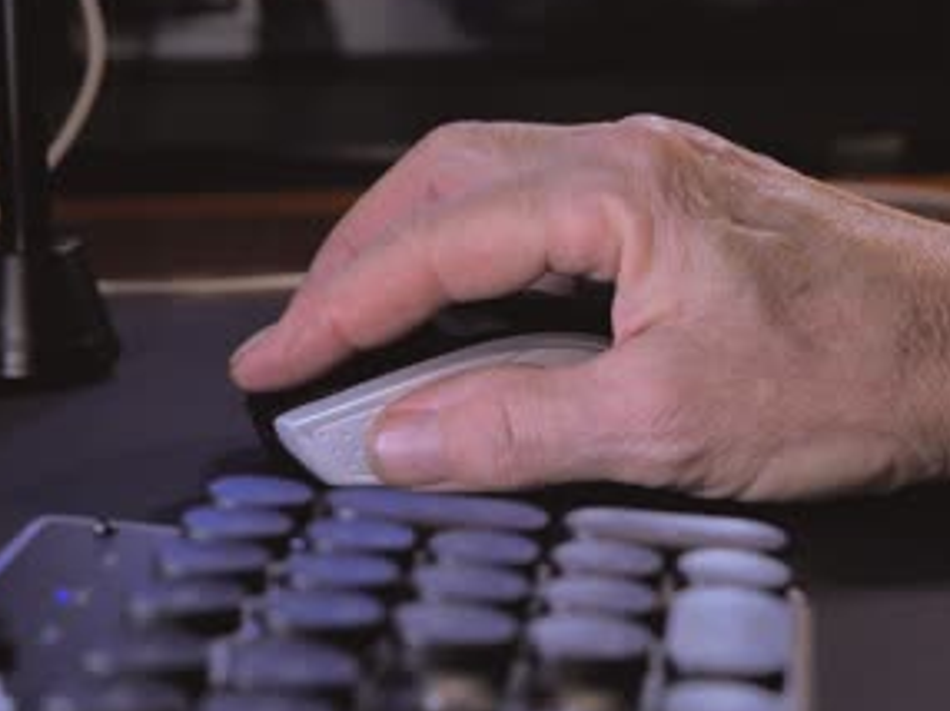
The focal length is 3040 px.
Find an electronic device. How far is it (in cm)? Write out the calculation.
Position in the image: (420, 363)
Edges: (267, 440), (606, 294)
Size in the image = sqrt((606 - 267)**2 + (440 - 294)**2) = 369 px
True size ~ 6.7 cm
Depth = focal length * true size / size in the image = 3040 * 6.7 / 369 = 55.2 cm
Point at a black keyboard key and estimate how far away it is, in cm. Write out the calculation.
Position in the image: (436, 509)
Edges: (330, 500), (546, 519)
Size in the image = sqrt((546 - 330)**2 + (519 - 500)**2) = 217 px
True size ~ 3.6 cm
Depth = focal length * true size / size in the image = 3040 * 3.6 / 217 = 50.4 cm
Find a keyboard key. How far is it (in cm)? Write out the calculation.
Position in the image: (672, 529)
Edges: (566, 519), (785, 536)
Size in the image = sqrt((785 - 566)**2 + (536 - 519)**2) = 220 px
True size ~ 3.6 cm
Depth = focal length * true size / size in the image = 3040 * 3.6 / 220 = 49.7 cm
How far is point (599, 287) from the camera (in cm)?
56.9
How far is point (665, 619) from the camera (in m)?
0.463
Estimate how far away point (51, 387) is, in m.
0.628
